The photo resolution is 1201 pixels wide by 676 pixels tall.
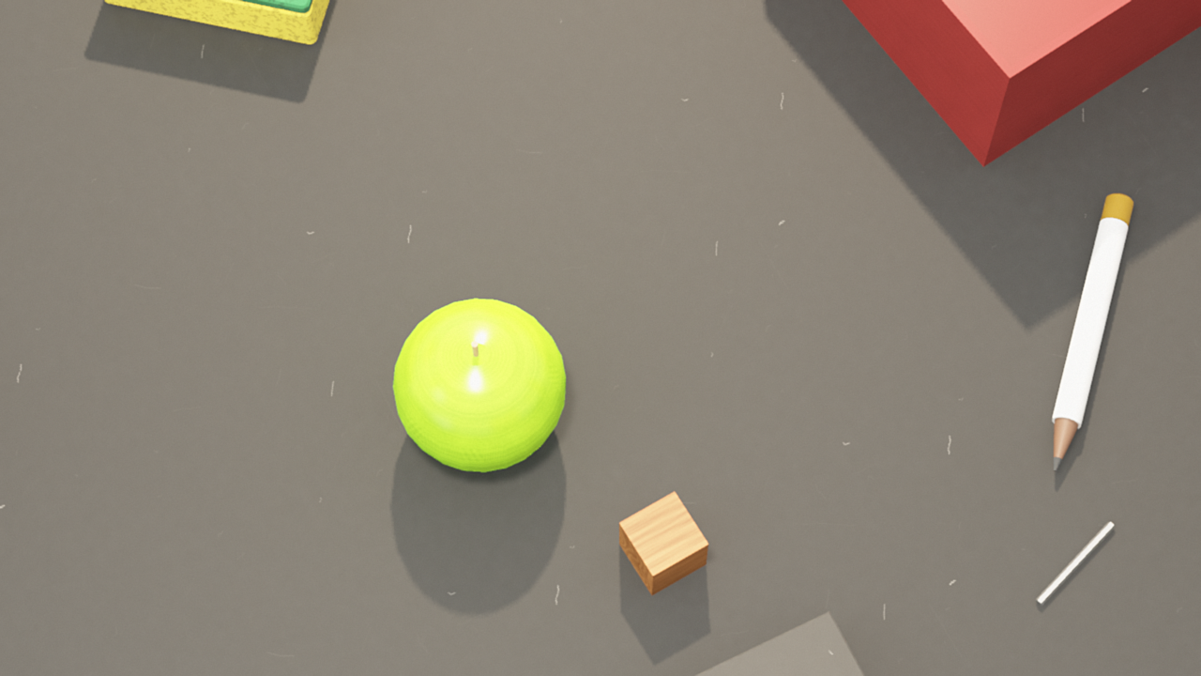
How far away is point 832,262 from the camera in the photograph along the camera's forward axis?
1083 mm

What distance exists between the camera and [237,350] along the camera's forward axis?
106.8cm

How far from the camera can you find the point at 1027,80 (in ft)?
3.427

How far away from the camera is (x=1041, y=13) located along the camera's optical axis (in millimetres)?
1128

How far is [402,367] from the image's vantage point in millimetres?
1011

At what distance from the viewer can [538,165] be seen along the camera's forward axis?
1.102 m

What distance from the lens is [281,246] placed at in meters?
1.087

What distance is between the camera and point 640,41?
1.127m

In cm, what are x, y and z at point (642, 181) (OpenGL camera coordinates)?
(1.8, 6.8, -109.9)

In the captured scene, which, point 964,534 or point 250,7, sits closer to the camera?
point 964,534

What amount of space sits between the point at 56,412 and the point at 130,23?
189mm

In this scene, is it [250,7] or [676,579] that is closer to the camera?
[676,579]

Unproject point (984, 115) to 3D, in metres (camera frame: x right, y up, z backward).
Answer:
(0.163, 0.095, -1.070)

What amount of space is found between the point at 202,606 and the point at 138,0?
0.282m

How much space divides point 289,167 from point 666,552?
0.248m

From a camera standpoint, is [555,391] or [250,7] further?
[250,7]

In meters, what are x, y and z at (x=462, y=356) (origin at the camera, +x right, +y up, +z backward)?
(-0.055, -0.007, -0.996)

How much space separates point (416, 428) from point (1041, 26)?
343 mm

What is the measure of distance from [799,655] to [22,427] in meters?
0.338

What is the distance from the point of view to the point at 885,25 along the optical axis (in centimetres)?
110.8

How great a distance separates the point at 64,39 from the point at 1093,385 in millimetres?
478
